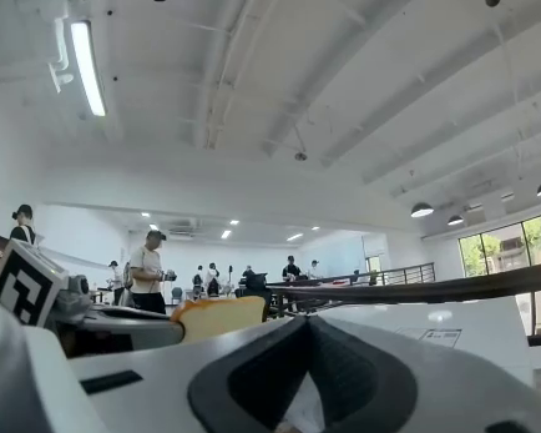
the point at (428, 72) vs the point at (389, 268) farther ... The point at (389, 268)
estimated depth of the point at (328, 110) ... 2.9 meters
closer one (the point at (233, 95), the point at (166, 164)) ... The point at (233, 95)
